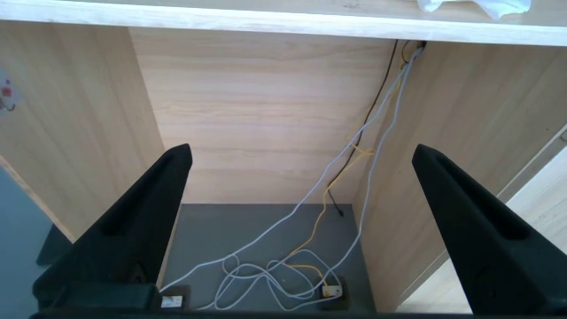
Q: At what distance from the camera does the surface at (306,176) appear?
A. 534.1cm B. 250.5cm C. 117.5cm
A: C
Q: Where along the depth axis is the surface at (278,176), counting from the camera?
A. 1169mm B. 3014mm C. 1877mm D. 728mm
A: A
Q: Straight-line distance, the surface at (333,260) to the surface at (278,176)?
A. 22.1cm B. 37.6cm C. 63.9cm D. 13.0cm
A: B
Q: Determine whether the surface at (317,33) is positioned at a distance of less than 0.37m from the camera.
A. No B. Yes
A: B
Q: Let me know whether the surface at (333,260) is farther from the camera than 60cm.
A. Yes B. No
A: A
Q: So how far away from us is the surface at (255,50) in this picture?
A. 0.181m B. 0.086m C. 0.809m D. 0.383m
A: C
